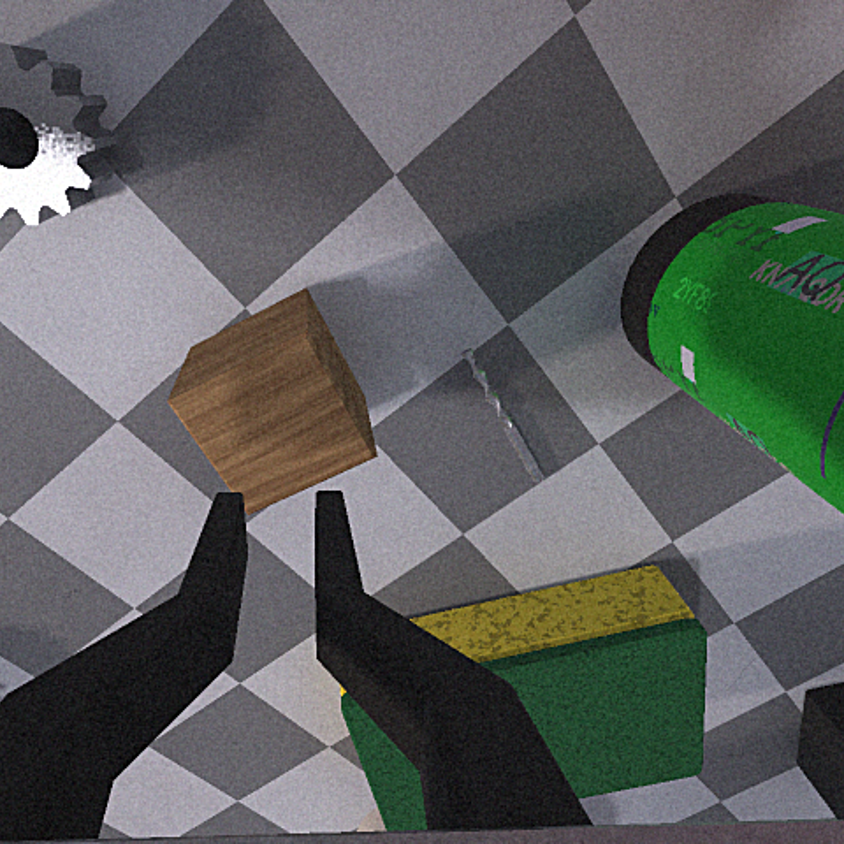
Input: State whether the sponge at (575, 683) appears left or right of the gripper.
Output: Right
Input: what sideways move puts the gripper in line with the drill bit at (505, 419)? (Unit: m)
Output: 0.059 m to the right
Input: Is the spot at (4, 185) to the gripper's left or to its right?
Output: Left
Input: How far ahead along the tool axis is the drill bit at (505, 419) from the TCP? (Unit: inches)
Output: 2.8 in
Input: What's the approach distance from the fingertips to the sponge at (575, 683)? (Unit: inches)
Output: 1.7 in
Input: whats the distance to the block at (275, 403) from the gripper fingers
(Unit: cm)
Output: 3.8 cm
